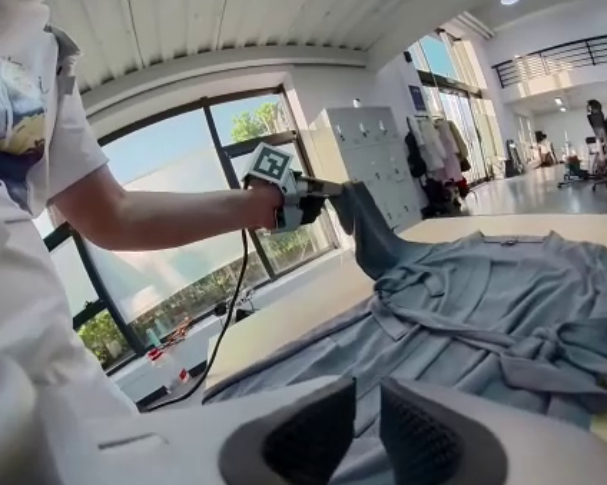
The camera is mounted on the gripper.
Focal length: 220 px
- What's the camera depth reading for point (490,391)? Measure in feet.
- 0.4 feet
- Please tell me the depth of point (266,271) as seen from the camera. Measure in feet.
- 8.1 feet
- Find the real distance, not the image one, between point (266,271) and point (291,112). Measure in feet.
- 6.3 feet
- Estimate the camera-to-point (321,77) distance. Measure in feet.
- 8.0 feet
